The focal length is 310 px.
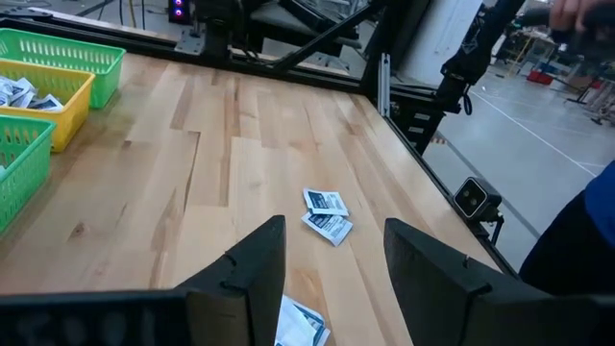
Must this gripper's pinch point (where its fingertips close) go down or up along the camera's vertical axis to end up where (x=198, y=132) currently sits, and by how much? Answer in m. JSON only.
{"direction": "up", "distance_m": 0.090}

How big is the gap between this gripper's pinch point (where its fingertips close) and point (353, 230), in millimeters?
281

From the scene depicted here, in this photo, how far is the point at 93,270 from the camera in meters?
0.259

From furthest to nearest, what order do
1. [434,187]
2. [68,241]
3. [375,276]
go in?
[434,187], [375,276], [68,241]

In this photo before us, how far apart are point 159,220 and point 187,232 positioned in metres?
0.033

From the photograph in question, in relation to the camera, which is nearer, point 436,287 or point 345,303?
point 436,287

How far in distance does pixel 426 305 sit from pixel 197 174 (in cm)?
35.8

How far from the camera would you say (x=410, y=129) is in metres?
0.919

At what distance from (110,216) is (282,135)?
0.284 metres

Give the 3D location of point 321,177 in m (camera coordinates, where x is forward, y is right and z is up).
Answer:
(0.455, 0.017, 0.003)

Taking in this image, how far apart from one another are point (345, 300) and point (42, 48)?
0.590 m

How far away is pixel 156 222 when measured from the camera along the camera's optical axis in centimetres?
31.6

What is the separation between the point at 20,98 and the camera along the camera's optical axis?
1.227 ft

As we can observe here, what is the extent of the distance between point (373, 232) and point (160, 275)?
24.2 centimetres

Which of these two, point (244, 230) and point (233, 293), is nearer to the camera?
point (233, 293)

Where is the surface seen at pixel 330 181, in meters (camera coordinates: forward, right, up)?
(0.454, 0.029, -0.002)

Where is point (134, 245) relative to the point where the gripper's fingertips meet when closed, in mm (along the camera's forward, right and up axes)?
(179, -174, -42)

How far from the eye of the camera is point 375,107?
2.422ft

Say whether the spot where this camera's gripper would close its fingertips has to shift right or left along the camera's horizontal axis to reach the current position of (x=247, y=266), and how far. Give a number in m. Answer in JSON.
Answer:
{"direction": "left", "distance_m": 0.024}

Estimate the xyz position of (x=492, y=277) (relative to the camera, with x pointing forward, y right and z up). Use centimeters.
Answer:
(6.5, 3.9, -2.1)

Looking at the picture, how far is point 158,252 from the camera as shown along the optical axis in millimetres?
289

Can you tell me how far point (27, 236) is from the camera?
267mm

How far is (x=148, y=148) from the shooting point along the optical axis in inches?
16.02

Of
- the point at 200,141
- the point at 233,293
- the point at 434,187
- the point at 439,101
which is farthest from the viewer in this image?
the point at 439,101

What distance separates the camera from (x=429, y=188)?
1.650 ft

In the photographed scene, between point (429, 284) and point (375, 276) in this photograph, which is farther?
point (375, 276)

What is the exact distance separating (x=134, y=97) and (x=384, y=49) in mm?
573
